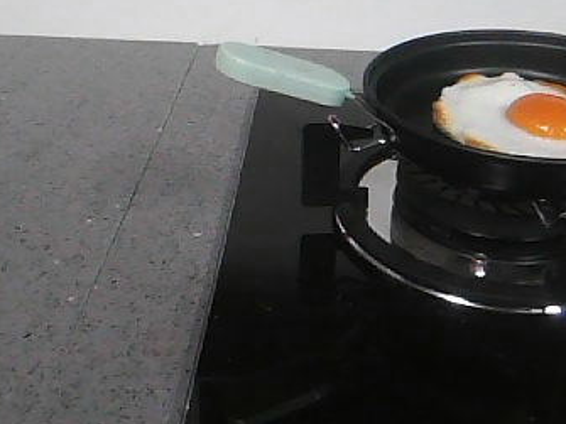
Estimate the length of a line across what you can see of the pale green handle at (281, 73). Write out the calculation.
Actual span ≈ 6.4 cm
Opposite edges: (216, 55), (350, 92)
Apparent span = sqrt((350 - 216)^2 + (92 - 55)^2) = 139 px
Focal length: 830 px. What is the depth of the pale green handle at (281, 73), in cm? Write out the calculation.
Distance from the camera = focal length * actual span / apparent span = 830 * 6.4 / 139 = 38.2 cm
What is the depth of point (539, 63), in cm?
49.6
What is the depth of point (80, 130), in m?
0.568
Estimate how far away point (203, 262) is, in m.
0.434
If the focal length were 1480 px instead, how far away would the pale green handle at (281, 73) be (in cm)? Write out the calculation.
Distance from the camera = focal length * actual span / apparent span = 1480 * 6.4 / 139 = 68.1 cm
